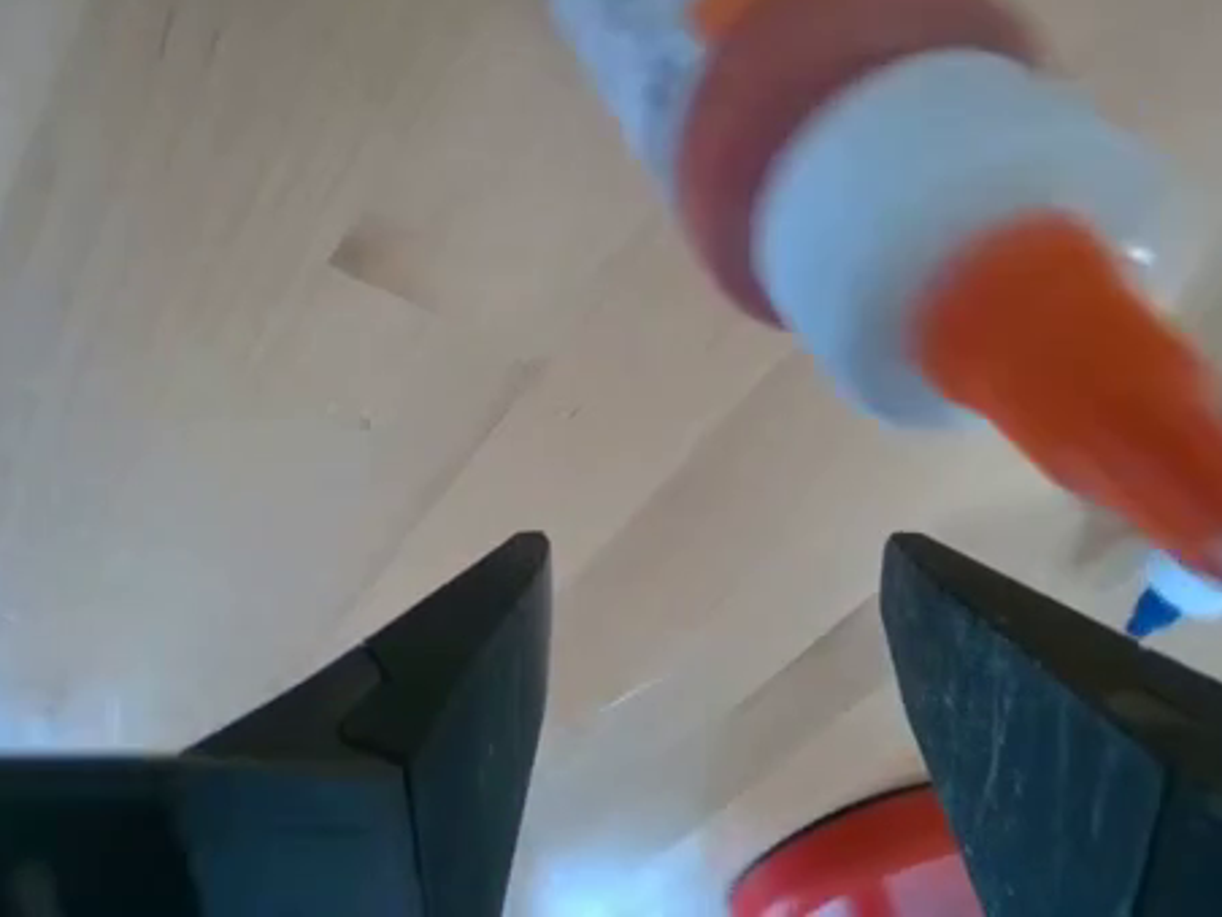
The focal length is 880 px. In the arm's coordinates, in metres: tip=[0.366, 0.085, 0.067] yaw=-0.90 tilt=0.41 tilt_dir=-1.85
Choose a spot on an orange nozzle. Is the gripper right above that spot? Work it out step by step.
Orange nozzle: pixel (1047, 350)
Where the gripper would land: (572, 273)
Gap right in the picture: about 0.011 m
Gap up in the picture: about 0.051 m, after correcting for the viewing angle (in raw pixels, the point is below the landing spot)
Picture right, in the arm's axes = (cos(yaw), sin(yaw)) = (cos(-0.90), sin(-0.90)) = (0.622, -0.783)
Picture up, in the arm's axes = (-sin(yaw), cos(yaw)) = (0.783, 0.622)
Move = gap right * picture right + gap up * picture up = 0.011 * (0.622, -0.783) + 0.051 * (0.783, 0.622) = (0.047, 0.023) m
Target = tip + move = (0.366, 0.085) + (0.047, 0.023) = (0.413, 0.108) m
Length of the move = sqrt(0.047^2 + 0.023^2) = 0.052 m
Lined up (within 0.02 m)? 0.052 >= 0.02, so no
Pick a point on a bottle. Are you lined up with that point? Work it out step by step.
Bottle: pixel (923, 204)
Where the gripper would land: (572, 273)
Gap right in the picture: about 0.008 m
Gap up in the picture: about 0.055 m
Picture right, in the arm's axes = (cos(yaw), sin(yaw)) = (cos(-0.90), sin(-0.90)) = (0.622, -0.783)
Picture up, in the arm's axes = (-sin(yaw), cos(yaw)) = (0.783, 0.622)
Move = gap right * picture right + gap up * picture up = 0.008 * (0.622, -0.783) + 0.055 * (0.783, 0.622) = (0.048, 0.028) m
Target = tip + move = (0.366, 0.085) + (0.048, 0.028) = (0.414, 0.113) m
Length of the move = sqrt(0.048^2 + 0.028^2) = 0.056 m
Lined up (within 0.02 m)? 0.056 >= 0.02, so no
